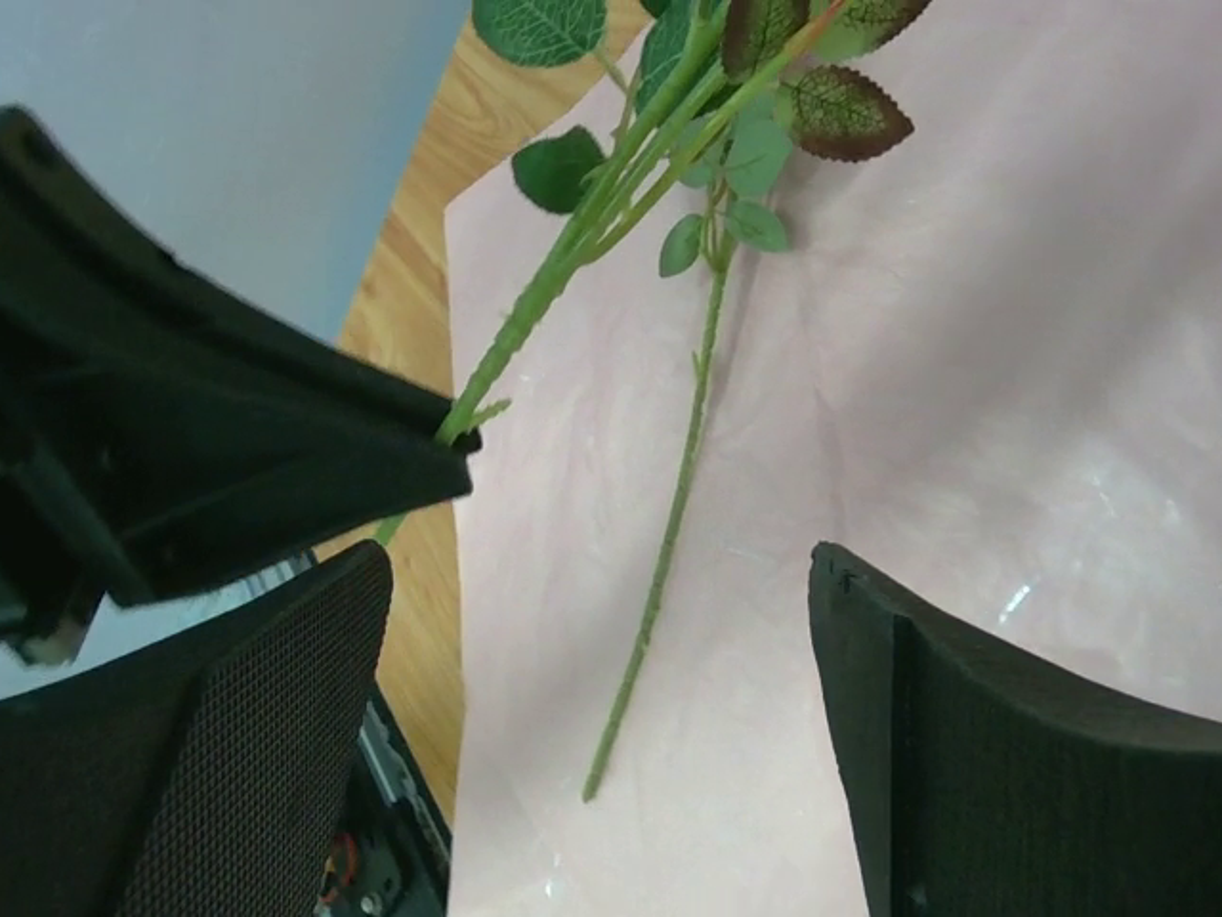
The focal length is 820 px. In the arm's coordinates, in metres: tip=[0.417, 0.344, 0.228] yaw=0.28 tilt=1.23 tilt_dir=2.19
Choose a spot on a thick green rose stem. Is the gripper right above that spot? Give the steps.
Thick green rose stem: at (720, 247)
Spot straight below the gripper: (1000, 604)
Offset right in the picture ≈ -0.101 m
Offset up in the picture ≈ 0.165 m
Picture right, in the arm's axes = (cos(yaw), sin(yaw)) = (cos(0.28), sin(0.28)) = (0.961, 0.276)
Picture up, in the arm's axes = (-sin(yaw), cos(yaw)) = (-0.276, 0.961)
Move = offset right × picture right + offset up × picture up = -0.101 × (0.961, 0.276) + 0.165 × (-0.276, 0.961) = (-0.143, 0.131) m
New position = tip + move = (0.417, 0.344) + (-0.143, 0.131) = (0.274, 0.475) m
Distance to move = √((-0.143)² + 0.131²) = 0.194 m
Lined up (within 0.02 m)? 0.194 ≥ 0.02, so no
